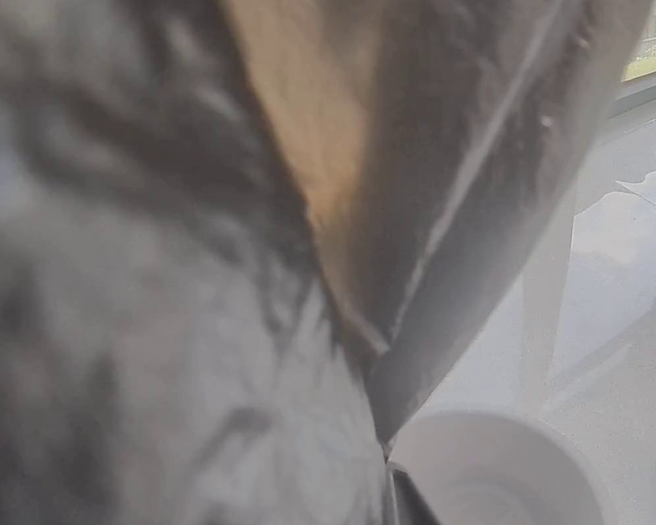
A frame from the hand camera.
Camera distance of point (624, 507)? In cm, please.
27.1 cm.
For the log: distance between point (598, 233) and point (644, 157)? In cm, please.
38.3 cm.
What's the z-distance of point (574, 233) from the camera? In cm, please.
60.8 cm.
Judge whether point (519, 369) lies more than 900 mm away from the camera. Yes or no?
No.
